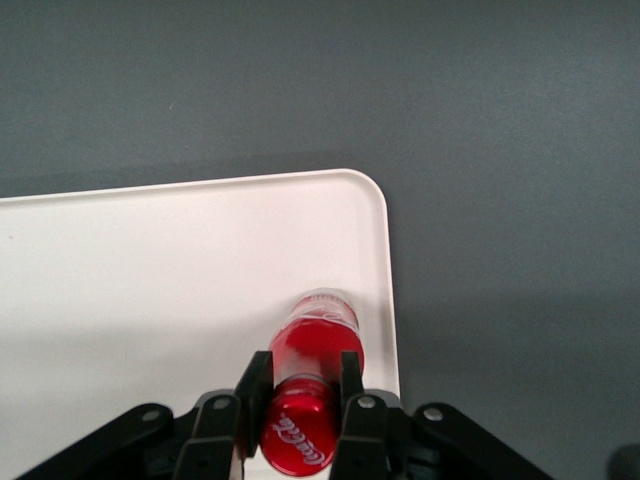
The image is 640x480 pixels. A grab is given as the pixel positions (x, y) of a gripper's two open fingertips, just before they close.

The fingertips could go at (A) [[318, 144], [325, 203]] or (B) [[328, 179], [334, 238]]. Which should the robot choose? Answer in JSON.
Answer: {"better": "A", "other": "misses"}

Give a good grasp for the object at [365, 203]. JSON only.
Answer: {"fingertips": [[335, 208], [343, 154]]}

